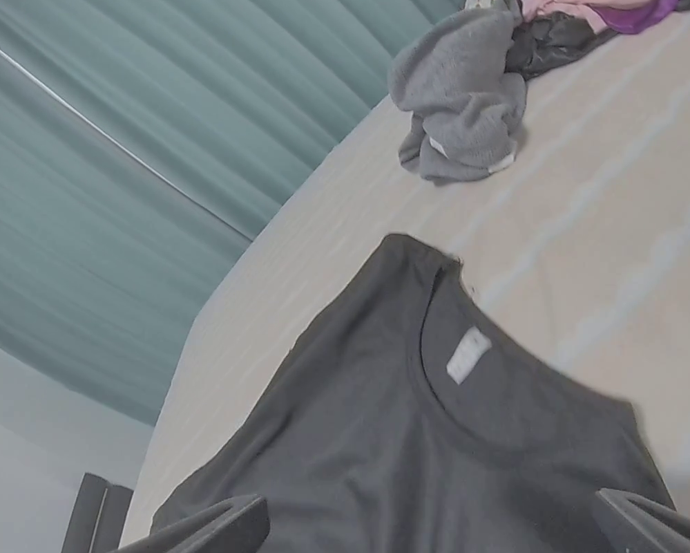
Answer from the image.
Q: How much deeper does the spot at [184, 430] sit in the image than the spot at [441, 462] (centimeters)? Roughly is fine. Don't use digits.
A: forty-nine centimetres
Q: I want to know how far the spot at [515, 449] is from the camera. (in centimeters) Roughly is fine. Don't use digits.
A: fourteen centimetres
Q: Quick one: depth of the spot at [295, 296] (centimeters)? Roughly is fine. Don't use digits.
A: fifty-four centimetres
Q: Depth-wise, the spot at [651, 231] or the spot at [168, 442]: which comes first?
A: the spot at [651, 231]
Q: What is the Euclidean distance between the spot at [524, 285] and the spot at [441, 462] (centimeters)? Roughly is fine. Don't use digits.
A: twelve centimetres
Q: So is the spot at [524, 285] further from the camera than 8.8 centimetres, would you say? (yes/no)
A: yes
